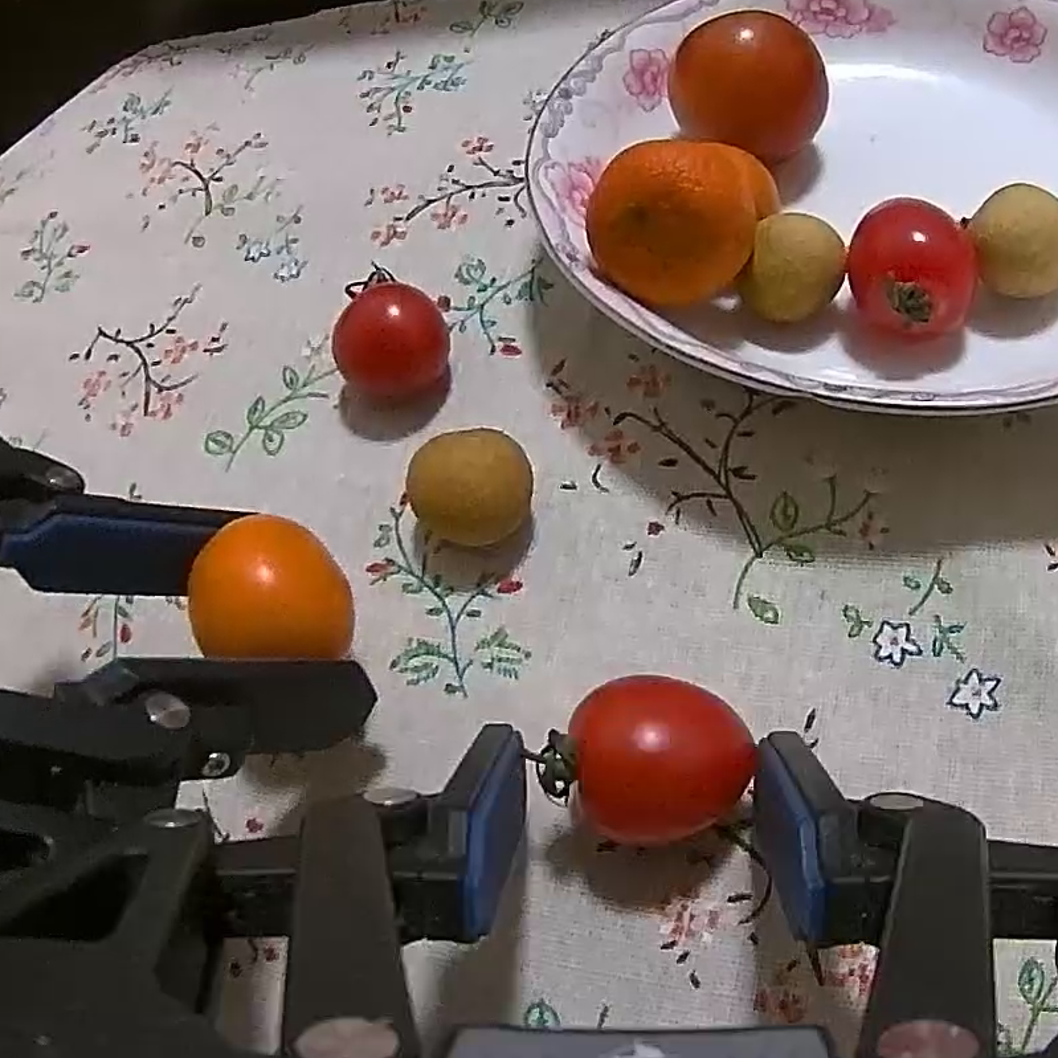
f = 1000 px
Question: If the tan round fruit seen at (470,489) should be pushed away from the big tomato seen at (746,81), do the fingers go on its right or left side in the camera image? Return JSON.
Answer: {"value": "right"}

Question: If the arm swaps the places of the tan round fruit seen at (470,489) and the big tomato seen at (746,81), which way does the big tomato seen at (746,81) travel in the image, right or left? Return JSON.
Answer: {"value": "left"}

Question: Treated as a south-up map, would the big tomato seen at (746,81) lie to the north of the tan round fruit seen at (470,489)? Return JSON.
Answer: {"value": "no"}

